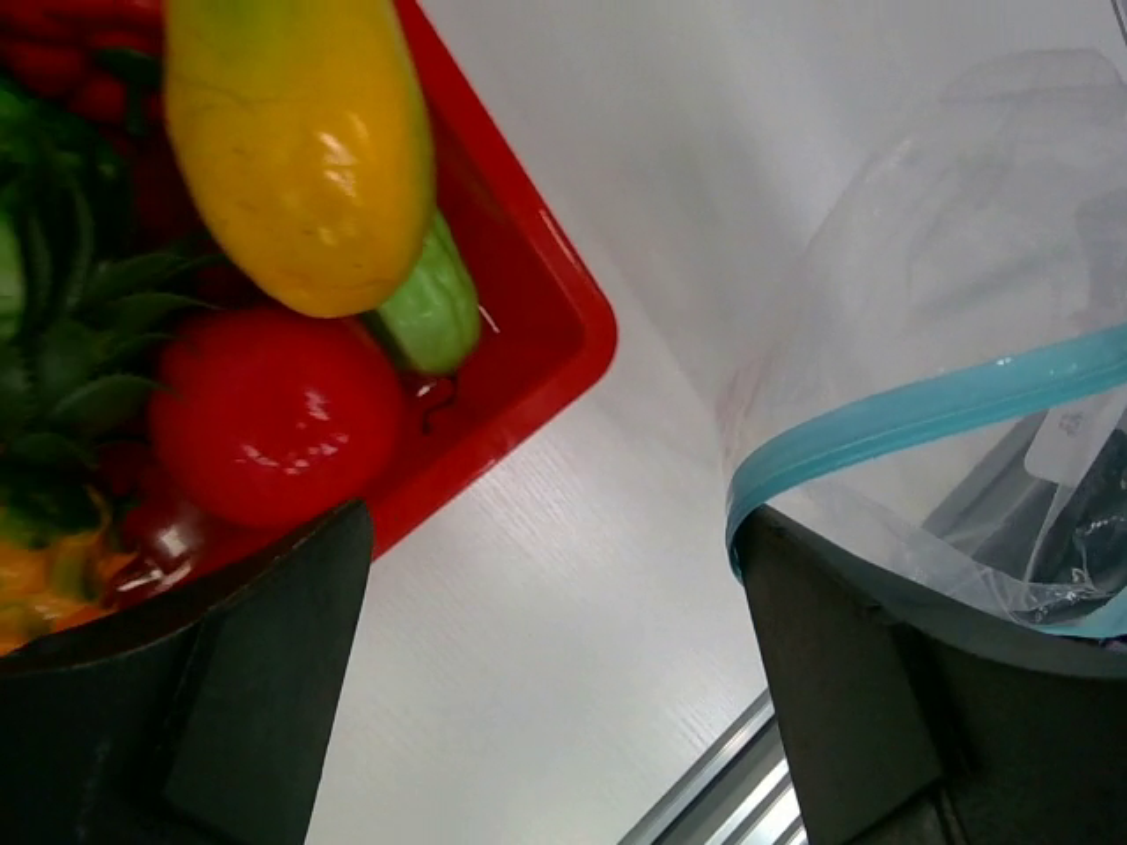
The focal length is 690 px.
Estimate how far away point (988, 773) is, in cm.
6.3
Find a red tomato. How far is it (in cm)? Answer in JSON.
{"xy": [273, 414], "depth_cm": 20.0}
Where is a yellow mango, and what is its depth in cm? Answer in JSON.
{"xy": [309, 141], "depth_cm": 16.3}
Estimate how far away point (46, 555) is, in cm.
18.0
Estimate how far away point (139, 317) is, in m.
0.188
